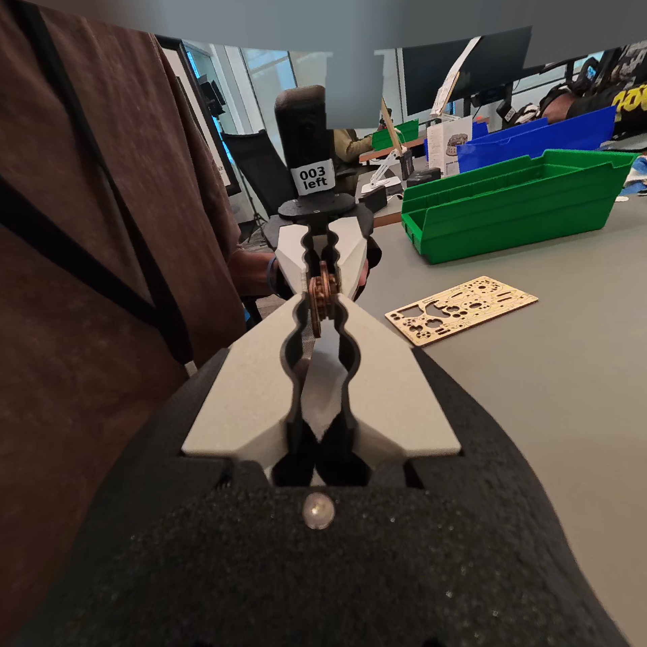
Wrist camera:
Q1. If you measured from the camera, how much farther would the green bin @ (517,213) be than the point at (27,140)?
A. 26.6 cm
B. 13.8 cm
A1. A

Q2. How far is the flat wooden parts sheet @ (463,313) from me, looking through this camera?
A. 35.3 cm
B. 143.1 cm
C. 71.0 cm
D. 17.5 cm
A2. A

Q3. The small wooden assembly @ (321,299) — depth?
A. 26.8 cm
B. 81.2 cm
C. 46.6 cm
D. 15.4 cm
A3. D

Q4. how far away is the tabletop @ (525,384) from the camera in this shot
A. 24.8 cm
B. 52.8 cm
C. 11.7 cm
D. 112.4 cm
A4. A

